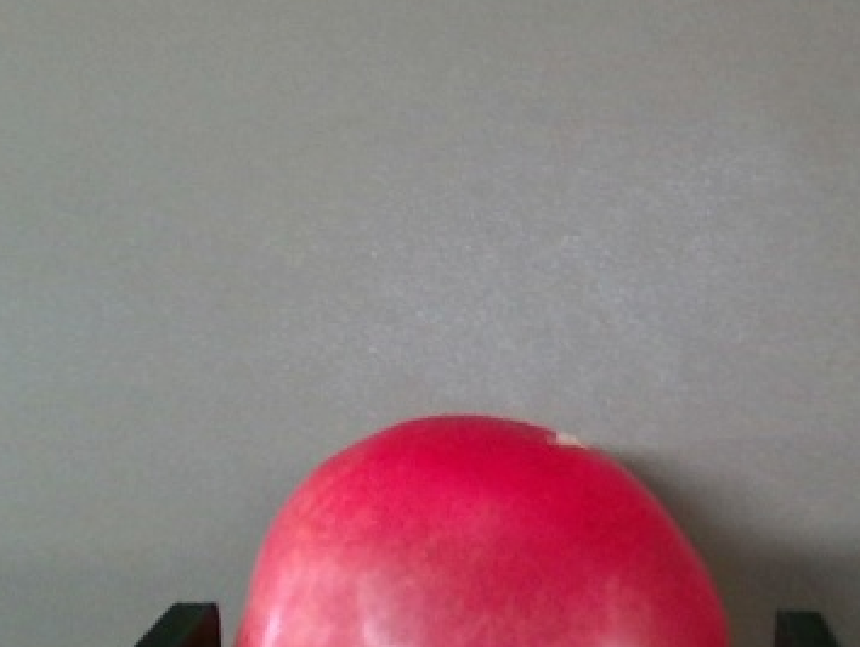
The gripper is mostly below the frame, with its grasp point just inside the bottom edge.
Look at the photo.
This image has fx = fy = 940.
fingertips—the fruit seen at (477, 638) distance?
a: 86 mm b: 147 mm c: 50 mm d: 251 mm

c

